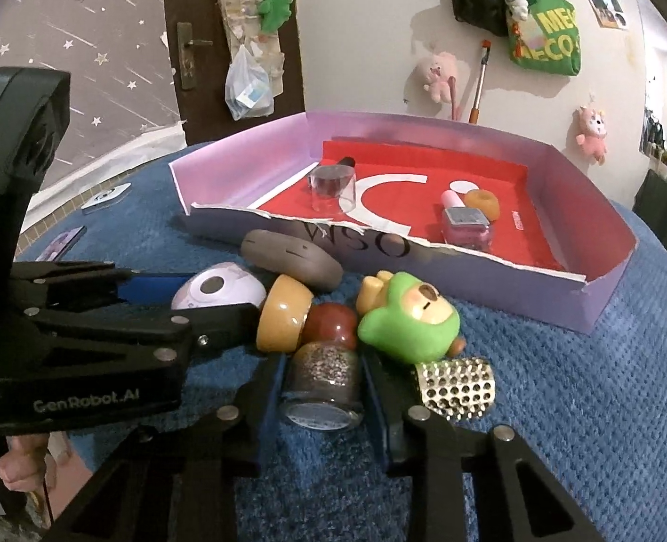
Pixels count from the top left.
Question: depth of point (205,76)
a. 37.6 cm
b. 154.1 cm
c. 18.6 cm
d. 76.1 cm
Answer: d

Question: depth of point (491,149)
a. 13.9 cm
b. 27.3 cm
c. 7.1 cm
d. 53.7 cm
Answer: b

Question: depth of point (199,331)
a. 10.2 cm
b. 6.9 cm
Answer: a

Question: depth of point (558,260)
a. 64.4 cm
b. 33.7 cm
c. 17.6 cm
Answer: c

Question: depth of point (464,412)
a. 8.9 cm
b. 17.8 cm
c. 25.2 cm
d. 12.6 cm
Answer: a

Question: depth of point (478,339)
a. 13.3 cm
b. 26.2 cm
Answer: a

